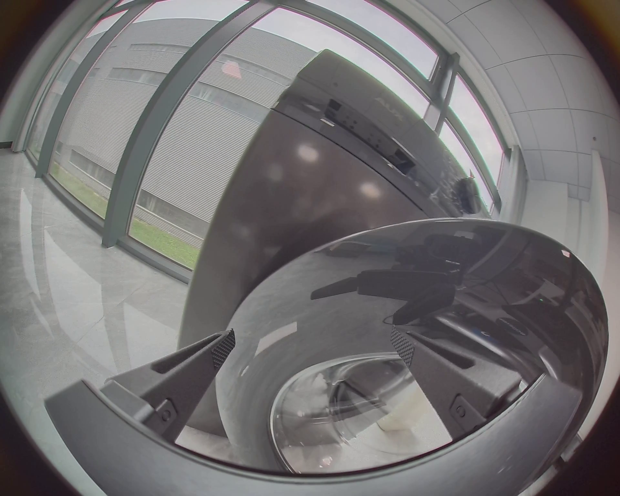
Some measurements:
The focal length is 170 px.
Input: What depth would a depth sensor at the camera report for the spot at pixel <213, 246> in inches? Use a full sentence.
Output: The z-distance from the camera to the spot at pixel <213, 246> is 6.5 inches.
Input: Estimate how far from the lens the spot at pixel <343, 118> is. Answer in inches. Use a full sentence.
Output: In camera coordinates, the spot at pixel <343, 118> has a depth of 5.9 inches.
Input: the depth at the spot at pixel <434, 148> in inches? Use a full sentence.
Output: The estimated depth of the spot at pixel <434, 148> from the camera is 6.8 inches.
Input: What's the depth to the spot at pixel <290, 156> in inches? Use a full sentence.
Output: The camera sees the spot at pixel <290, 156> at a depth of 6.1 inches.
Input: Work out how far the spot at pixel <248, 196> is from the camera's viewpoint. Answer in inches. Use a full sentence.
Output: In camera coordinates, the spot at pixel <248, 196> has a depth of 6.2 inches.
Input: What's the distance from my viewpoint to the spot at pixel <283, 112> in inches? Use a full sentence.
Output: The camera is separated from the spot at pixel <283, 112> by 5.5 inches.
